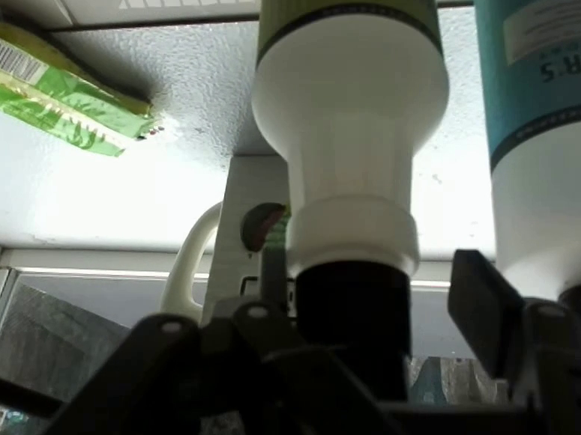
Input: Camera distance of the black nozzle at (353,311)?
Output: Estimated at 14.9 cm.
Input: Okay, the spot at (96,4) versus the spot at (540,73): which one's closer to the camera?
Output: The spot at (540,73) sits closer.
Input: How much deeper does the spot at (16,307) sit in the image than the spot at (529,289)?
Output: It's 48.2 cm farther away.
Input: Does the spot at (436,409) sit beyond the 4 cm mark from the camera? Reply YES or NO.
Output: YES
Input: Which object lies further away from the lens, the spot at (555,213) or the spot at (391,406)?
Output: I think the spot at (555,213).
